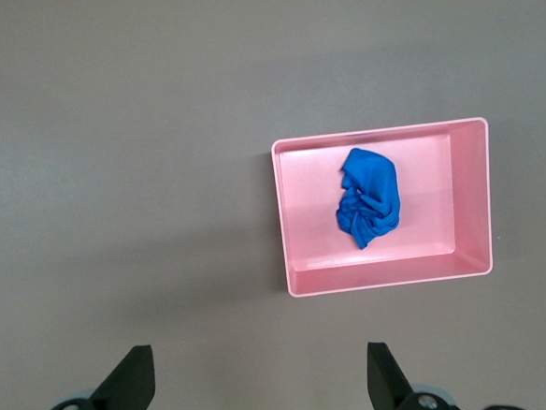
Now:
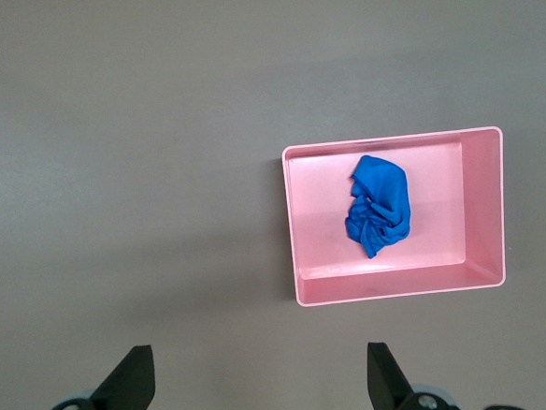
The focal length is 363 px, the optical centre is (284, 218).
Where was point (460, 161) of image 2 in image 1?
[448, 152]
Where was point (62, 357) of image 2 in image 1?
[60, 351]
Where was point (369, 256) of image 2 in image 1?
[360, 248]
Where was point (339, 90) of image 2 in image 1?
[328, 83]
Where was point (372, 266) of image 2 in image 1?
[363, 257]
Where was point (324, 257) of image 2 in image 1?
[316, 249]
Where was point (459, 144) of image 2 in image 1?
[447, 135]
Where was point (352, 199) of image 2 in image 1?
[343, 192]
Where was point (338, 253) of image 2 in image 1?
[330, 244]
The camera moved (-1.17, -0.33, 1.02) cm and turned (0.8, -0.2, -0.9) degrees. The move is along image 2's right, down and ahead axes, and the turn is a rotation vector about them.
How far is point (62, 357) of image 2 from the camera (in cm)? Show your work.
Same point in image 1: (60, 351)
Lens distortion: small
With the camera's turn undone = (60, 351) rotated by (-0.8, 0.2, 0.9) degrees = (58, 353)
Disparity in x = 58 - 62 = -4 px, too small to triangulate
Depth: about 66.5 cm
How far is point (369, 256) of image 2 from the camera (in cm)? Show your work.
Same point in image 1: (360, 248)
Lens distortion: small
With the camera's turn undone = (360, 248) rotated by (-0.8, 0.2, 0.9) degrees = (361, 254)
Disparity in x = 361 - 369 = -8 px, too small to triangulate
Depth: about 62.3 cm
